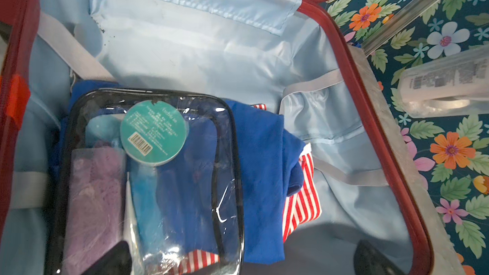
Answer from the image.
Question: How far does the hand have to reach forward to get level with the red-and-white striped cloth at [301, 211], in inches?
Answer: 6.1 in

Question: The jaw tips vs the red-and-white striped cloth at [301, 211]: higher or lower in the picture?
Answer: lower

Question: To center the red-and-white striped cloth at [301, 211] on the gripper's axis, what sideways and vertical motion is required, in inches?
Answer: right: 3.0 in; down: 5.5 in

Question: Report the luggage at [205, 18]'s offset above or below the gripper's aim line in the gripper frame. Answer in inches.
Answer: up: 2.7 in

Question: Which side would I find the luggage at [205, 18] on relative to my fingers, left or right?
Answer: left

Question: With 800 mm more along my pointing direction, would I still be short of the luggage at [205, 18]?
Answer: no

